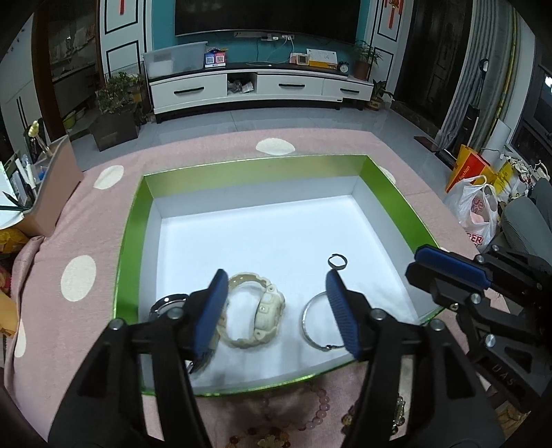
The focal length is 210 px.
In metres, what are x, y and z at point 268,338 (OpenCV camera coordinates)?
(-0.006, 0.096, 0.151)

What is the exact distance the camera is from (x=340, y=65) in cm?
161.8

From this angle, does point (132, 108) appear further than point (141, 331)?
Yes

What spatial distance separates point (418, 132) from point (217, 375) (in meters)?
2.642

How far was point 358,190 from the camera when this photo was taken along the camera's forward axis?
0.933ft

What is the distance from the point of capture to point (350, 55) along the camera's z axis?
1.627 metres

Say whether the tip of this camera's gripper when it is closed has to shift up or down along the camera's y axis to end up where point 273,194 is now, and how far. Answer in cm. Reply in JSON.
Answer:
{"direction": "up", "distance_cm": 6.5}

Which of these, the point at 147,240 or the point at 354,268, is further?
the point at 354,268

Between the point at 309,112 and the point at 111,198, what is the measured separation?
69.87 inches

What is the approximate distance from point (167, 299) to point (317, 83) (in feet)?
6.380

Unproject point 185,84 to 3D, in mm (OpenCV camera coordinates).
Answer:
(-677, -1009, 1251)

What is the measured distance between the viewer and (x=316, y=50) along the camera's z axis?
1539 mm

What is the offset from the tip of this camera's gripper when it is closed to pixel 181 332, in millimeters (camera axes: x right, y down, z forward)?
(-36, 9, -64)

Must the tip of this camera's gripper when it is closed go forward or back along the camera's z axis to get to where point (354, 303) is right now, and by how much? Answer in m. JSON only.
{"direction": "back", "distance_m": 0.046}

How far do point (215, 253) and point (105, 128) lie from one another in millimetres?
1627

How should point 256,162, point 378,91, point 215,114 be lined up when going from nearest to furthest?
point 256,162, point 215,114, point 378,91

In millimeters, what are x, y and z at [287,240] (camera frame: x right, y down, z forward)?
(13, 25, 244)

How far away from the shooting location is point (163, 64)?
1.083 meters

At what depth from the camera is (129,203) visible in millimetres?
263

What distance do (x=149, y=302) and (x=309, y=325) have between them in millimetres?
153

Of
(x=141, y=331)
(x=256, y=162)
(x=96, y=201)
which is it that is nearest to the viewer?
(x=141, y=331)

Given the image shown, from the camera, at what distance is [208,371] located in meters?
0.142

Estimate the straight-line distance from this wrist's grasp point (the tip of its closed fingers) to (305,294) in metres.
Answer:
0.087

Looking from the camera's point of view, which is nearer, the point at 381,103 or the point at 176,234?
the point at 176,234

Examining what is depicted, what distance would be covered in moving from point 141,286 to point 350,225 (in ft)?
0.820

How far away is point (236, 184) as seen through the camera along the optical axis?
0.238 m

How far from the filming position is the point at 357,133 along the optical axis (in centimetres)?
46.4
